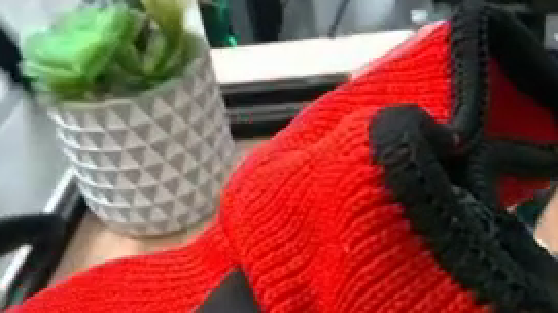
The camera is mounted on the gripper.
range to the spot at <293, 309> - 7.3 centimeters.
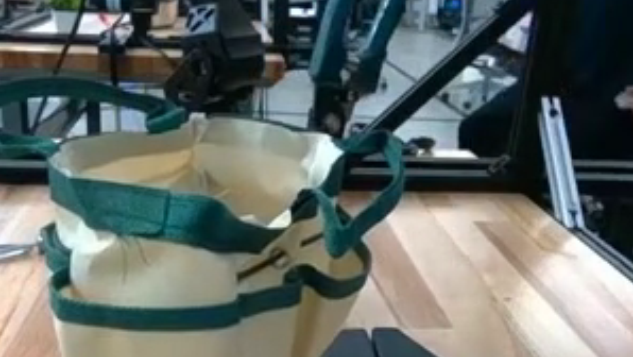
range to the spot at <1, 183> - 72.5 centimeters.
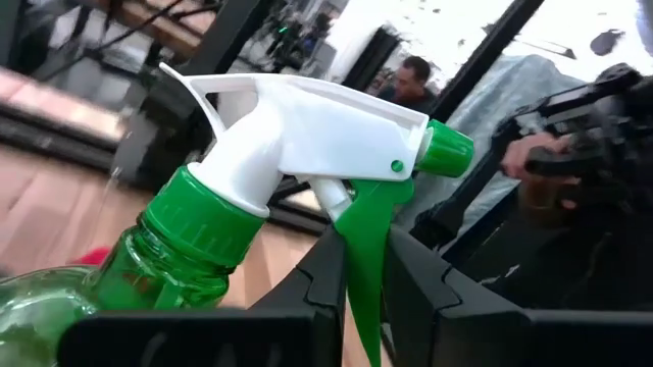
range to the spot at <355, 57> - 471.1 centimeters.
